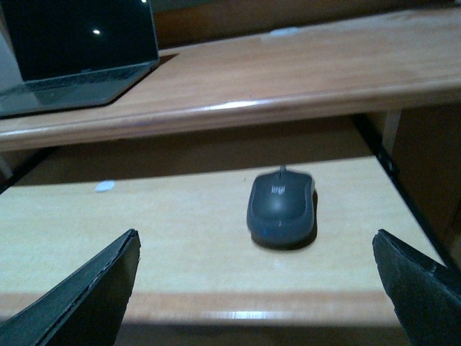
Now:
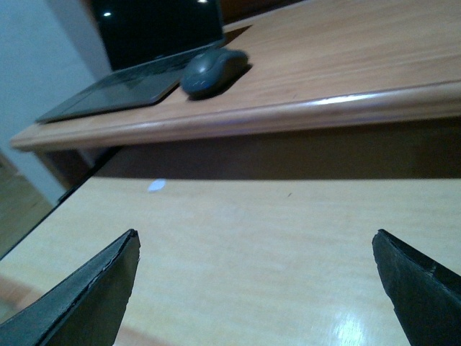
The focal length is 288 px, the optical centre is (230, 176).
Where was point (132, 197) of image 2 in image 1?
[76, 199]
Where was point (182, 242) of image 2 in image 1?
[152, 226]
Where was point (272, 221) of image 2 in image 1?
[236, 198]
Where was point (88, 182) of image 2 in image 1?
[8, 192]
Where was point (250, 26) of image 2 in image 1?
[177, 54]
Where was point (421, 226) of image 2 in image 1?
[346, 187]
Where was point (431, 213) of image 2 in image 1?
[349, 179]
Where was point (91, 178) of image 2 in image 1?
[11, 188]
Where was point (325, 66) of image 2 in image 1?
[264, 79]
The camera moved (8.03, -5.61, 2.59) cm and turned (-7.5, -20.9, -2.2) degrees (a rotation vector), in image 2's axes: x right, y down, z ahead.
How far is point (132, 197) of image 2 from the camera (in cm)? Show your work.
In image 1: (76, 199)
Lens distortion: small
Corrected for the turn = (76, 199) rotated by (7.5, 20.9, 2.2) degrees = (194, 157)
Parallax in x = 194 − 132 = 62 px
Pixels from centre = 194 − 230 = -36 px
Depth = (focal length × move right − pixels from centre × move ahead) ÷ parallax = (288 × 8.03 − (-36) × 2.59) ÷ 62 = (2312.64 − (-93.24)) ÷ 62 = 2405.88 ÷ 62 = 38.8 cm
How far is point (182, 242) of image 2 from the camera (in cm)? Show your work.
In image 1: (152, 226)
Lens distortion: small
Corrected for the turn = (152, 226) rotated by (7.5, 20.9, 2.2) degrees = (258, 186)
Parallax in x = 258 − 182 = 76 px
Pixels from centre = 258 − 230 = 28 px
Depth = (focal length × move right − pixels from centre × move ahead) ÷ parallax = (288 × 8.03 − 28 × 2.59) ÷ 76 = (2312.64 − 72.52) ÷ 76 = 2240.12 ÷ 76 = 29.5 cm
